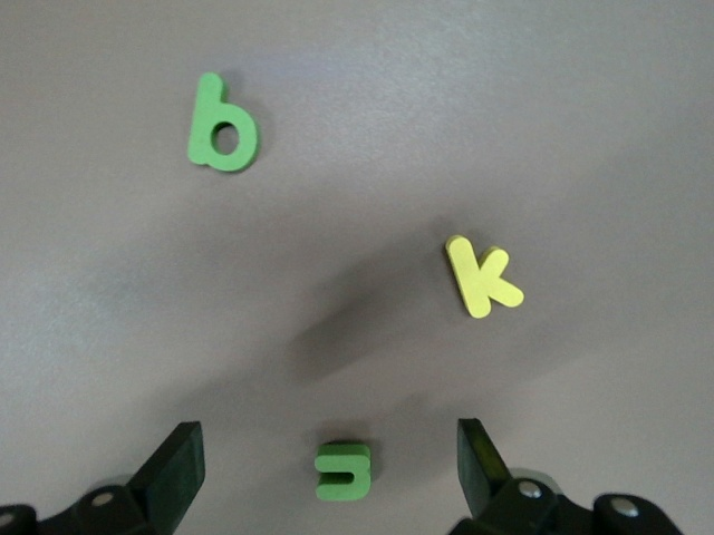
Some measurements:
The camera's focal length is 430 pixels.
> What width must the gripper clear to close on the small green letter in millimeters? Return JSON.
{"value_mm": 23}
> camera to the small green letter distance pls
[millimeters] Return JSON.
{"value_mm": 184}
